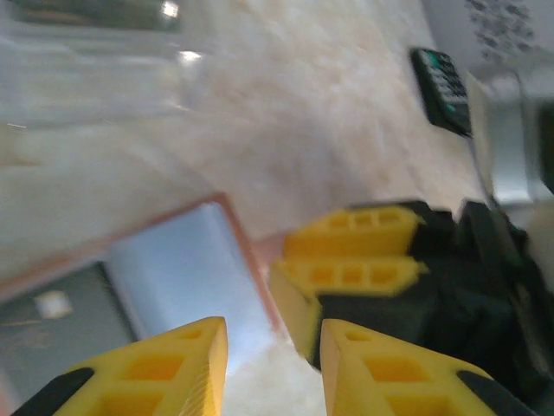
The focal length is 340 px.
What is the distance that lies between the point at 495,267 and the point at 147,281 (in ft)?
0.527

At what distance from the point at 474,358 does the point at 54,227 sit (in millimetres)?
188

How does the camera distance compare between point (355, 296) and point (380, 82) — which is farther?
point (380, 82)

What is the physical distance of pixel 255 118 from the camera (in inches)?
10.48

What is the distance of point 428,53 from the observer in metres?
0.468

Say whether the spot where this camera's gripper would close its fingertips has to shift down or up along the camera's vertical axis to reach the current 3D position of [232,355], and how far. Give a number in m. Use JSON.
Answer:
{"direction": "down", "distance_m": 0.053}

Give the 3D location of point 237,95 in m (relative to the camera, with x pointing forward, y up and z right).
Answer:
(0.259, 0.087, -0.026)

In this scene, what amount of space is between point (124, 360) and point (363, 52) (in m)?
0.405

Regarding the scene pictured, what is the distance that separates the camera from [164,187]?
0.687 feet

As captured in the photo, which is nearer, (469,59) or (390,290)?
(390,290)

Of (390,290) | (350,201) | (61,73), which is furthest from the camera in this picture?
(350,201)

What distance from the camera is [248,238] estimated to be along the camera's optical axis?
240 mm

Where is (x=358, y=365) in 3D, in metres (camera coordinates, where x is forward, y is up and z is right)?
(0.066, -0.030, 0.017)

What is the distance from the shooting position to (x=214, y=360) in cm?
7.6

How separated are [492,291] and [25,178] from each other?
20.3 centimetres

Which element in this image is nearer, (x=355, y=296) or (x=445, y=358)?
(x=445, y=358)

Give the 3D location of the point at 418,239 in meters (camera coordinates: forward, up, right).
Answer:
(0.146, -0.012, 0.063)

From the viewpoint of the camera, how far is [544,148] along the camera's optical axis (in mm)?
86

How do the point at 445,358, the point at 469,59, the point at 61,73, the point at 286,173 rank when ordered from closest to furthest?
the point at 445,358 → the point at 61,73 → the point at 286,173 → the point at 469,59

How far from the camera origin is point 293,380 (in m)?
0.244

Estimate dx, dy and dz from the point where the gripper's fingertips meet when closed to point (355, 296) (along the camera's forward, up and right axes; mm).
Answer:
(22, 5, 28)

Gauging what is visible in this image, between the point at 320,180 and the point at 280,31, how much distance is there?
138 mm

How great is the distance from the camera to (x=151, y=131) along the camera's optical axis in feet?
0.691

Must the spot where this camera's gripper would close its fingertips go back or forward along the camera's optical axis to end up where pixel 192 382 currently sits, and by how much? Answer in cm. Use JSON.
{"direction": "back", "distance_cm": 3.4}

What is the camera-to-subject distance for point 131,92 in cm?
20.5

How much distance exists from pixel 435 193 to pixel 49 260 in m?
0.423

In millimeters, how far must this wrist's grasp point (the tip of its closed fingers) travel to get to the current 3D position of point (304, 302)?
32
